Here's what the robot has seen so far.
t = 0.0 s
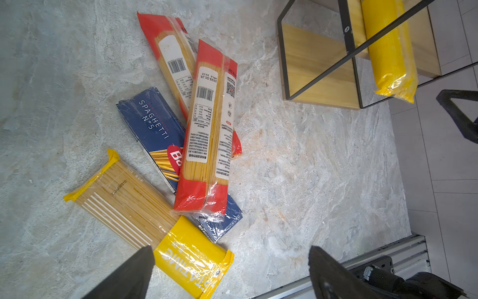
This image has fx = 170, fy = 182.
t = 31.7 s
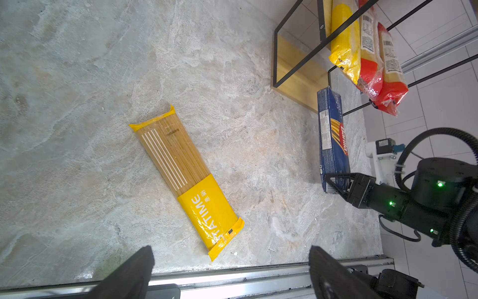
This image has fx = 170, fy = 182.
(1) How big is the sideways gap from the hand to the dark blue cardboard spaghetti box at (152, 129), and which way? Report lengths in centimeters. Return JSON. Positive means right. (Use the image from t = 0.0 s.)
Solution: {"right_cm": -13.1}
